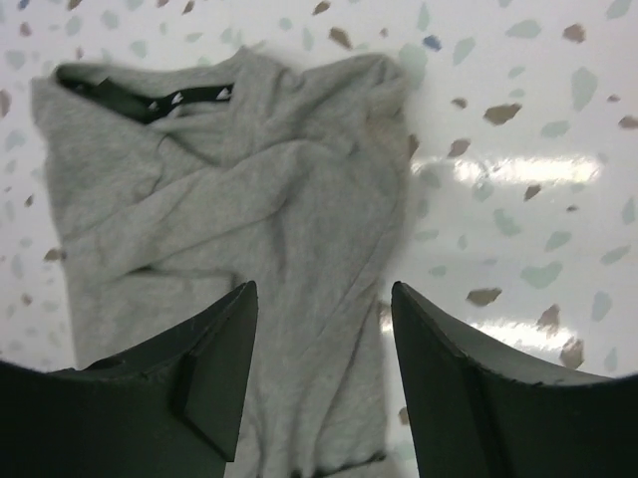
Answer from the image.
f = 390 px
Report the depth value at the spot at pixel (579, 86). About 8.3 inches
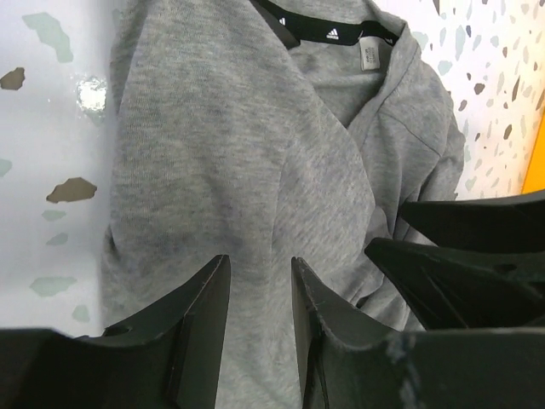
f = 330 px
Report the depth value at the spot at pixel (217, 79). About 6.0 inches
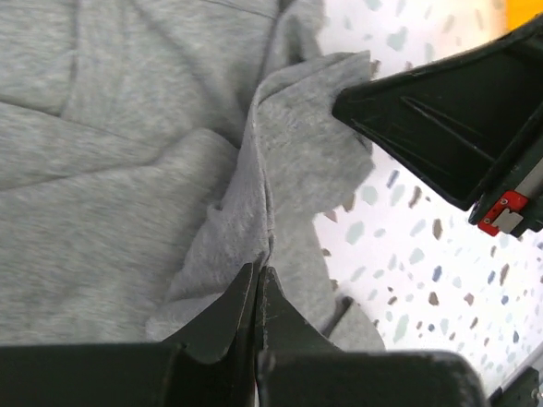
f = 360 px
Report the depth value at the spot at pixel (470, 200). About 5.5 inches
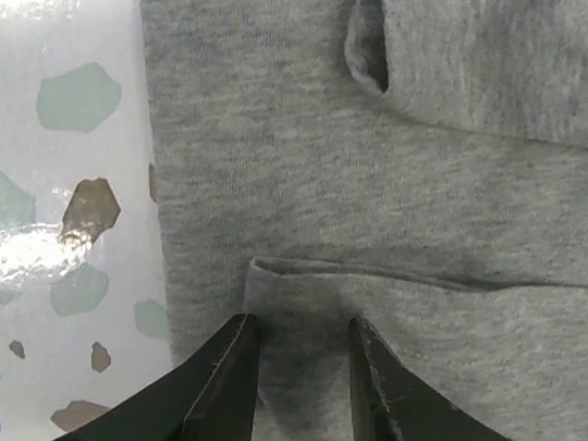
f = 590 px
Report the depth value at the spot at pixel (440, 286). About 5.9 inches
